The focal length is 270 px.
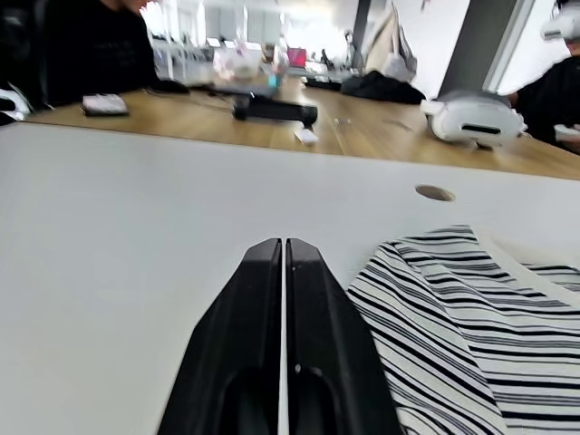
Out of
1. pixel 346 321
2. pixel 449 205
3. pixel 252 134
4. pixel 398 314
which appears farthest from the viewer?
pixel 252 134

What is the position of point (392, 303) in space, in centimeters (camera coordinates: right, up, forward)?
(6.9, -4.7, 18.7)

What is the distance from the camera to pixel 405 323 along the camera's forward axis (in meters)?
0.174

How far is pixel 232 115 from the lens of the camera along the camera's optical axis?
626 millimetres

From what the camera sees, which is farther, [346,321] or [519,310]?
[519,310]

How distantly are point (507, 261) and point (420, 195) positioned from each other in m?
0.140

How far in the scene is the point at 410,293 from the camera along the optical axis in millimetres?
196

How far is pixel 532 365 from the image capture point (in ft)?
0.520

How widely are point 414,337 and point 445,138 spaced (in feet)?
1.960

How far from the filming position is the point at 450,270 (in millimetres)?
222

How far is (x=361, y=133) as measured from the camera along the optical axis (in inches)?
24.21

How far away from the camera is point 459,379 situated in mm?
148

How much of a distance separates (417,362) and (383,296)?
0.047m

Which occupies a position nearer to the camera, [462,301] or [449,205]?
[462,301]

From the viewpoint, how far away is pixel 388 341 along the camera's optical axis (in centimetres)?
16.3

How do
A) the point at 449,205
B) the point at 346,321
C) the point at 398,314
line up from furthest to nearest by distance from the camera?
the point at 449,205 → the point at 398,314 → the point at 346,321

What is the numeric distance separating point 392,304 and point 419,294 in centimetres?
2.5

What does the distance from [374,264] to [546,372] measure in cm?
11.6

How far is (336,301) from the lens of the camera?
2.56 inches

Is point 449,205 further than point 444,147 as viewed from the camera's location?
No

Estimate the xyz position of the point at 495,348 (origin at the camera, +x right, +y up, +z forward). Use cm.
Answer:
(12.3, -6.9, 16.6)

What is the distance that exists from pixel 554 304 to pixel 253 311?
0.807ft

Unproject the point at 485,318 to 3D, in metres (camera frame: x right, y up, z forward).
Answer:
(0.128, -0.056, 0.183)
